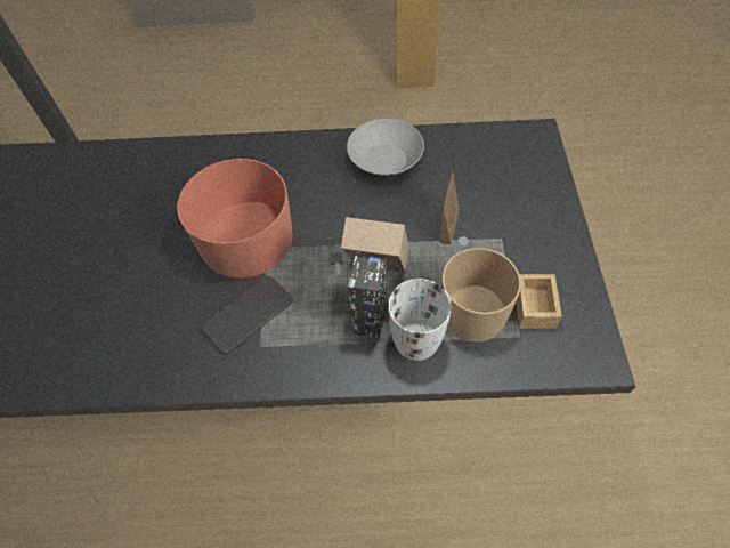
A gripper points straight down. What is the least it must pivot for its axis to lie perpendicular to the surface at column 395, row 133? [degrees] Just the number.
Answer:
48
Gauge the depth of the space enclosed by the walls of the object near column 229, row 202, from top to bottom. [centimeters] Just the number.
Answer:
11.0
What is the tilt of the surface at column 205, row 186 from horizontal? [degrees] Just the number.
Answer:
87
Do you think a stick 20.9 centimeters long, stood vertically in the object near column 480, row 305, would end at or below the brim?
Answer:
No
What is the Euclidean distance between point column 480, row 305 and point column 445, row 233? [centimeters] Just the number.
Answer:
14.5
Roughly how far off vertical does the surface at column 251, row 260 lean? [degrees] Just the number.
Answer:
3
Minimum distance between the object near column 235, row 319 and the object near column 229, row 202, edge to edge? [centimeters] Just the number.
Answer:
1.3
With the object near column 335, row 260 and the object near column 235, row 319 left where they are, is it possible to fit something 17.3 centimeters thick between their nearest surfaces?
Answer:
No
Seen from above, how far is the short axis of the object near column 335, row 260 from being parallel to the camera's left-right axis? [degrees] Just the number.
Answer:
2
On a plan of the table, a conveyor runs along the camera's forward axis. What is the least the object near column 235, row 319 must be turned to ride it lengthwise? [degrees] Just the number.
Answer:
50
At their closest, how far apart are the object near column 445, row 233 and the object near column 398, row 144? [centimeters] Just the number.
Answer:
9.4
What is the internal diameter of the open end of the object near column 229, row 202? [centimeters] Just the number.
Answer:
18.3
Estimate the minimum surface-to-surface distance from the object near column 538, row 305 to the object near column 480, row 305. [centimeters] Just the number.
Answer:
1.6
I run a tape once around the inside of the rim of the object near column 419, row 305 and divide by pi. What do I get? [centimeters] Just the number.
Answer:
8.9
